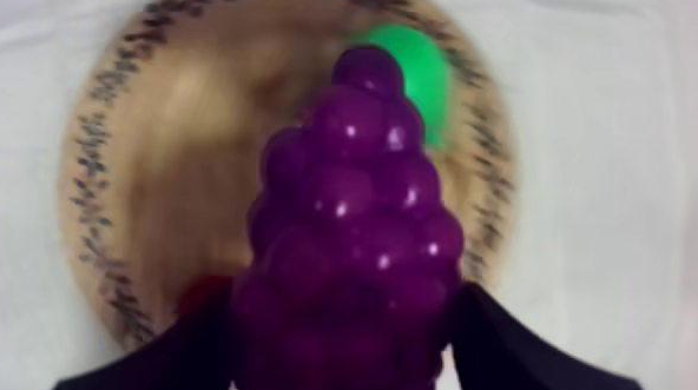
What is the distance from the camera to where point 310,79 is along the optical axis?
0.910 ft

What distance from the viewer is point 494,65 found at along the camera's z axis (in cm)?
30.9

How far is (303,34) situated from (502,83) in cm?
14.6

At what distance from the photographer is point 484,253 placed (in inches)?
12.47

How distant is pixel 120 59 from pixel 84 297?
0.501 ft

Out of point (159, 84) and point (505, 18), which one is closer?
point (159, 84)

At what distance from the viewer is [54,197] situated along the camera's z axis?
0.814 feet

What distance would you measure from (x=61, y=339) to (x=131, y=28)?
20.8cm

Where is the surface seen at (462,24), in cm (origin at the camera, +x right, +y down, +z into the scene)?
(7.9, -12.0, 29.9)

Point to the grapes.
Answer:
(355,245)

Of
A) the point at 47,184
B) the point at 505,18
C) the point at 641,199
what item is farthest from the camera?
the point at 641,199

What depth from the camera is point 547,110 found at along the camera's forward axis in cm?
32.2

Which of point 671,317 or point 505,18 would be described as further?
point 671,317

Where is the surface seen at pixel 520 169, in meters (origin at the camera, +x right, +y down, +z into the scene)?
(0.126, -0.019, 0.321)

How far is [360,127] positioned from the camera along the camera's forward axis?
11.3 centimetres

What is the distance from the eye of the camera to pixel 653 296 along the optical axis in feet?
1.204

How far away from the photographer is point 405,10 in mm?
283

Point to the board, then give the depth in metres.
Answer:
(155, 186), 0.260 metres

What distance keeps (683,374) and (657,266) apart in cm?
14.7
